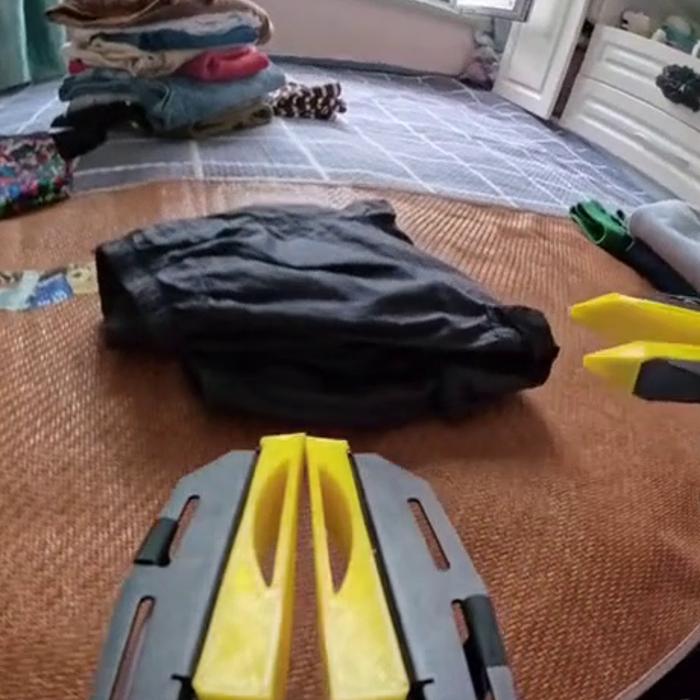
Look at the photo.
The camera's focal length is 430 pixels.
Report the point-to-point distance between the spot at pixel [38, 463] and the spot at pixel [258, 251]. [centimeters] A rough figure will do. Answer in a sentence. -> The spot at pixel [38, 463] and the spot at pixel [258, 251] are 23 cm apart.
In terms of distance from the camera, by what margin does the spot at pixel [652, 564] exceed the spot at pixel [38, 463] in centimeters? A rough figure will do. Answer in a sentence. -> Relative to the spot at pixel [38, 463], the spot at pixel [652, 564] is further back by 5 cm.
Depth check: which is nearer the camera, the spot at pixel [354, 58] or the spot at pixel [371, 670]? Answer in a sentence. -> In the comparison between the spot at pixel [354, 58] and the spot at pixel [371, 670], the closer to the camera is the spot at pixel [371, 670].
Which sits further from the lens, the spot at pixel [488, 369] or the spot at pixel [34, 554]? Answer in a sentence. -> Looking at the spot at pixel [34, 554] and the spot at pixel [488, 369], the one further back is the spot at pixel [488, 369].
